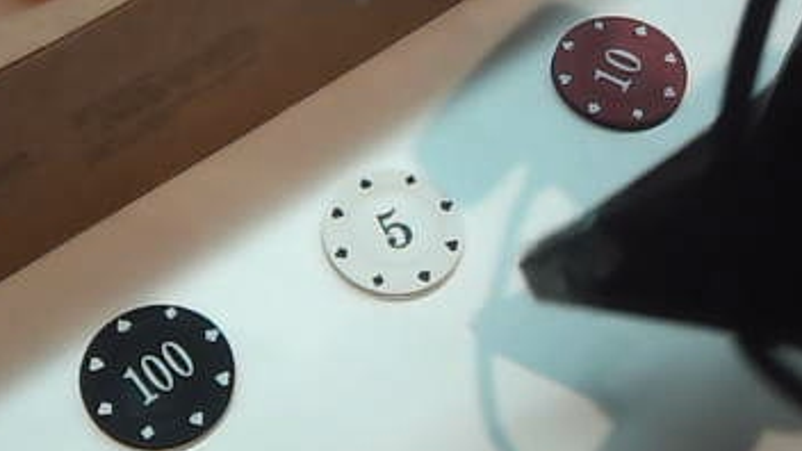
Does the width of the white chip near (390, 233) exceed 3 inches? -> no
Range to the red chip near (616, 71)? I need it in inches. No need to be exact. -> 12
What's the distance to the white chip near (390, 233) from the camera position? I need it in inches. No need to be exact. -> 11
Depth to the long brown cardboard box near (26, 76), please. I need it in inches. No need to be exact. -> 9
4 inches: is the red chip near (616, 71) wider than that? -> no
